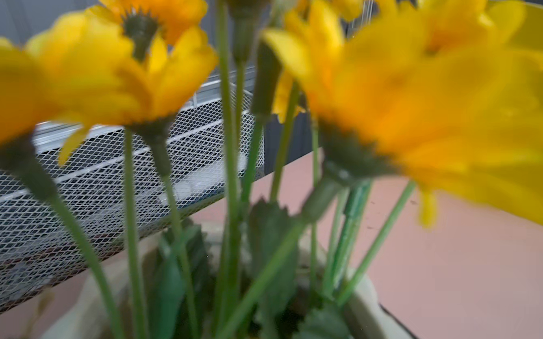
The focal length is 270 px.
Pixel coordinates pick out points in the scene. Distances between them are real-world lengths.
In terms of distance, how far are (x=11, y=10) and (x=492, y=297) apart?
0.44 meters

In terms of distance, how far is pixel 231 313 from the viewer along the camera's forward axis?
0.07m

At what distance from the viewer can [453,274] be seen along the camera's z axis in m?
0.23

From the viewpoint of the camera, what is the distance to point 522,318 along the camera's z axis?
0.21 m

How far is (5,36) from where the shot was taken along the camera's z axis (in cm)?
21.1

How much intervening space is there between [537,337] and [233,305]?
22.0 centimetres

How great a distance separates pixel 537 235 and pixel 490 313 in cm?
9.7

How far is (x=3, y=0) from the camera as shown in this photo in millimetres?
202

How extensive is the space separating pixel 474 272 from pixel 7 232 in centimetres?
39.0

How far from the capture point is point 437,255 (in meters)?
0.24

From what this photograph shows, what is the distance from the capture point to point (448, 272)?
0.23 meters

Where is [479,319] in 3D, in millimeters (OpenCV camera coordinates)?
(131, 90, 206)

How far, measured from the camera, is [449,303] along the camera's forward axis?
212 millimetres

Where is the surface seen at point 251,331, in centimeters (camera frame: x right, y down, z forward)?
(-0.6, 4.2, 7.9)

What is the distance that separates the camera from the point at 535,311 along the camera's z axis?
0.21m

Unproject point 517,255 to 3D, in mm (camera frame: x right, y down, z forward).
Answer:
(184, 61, 246)
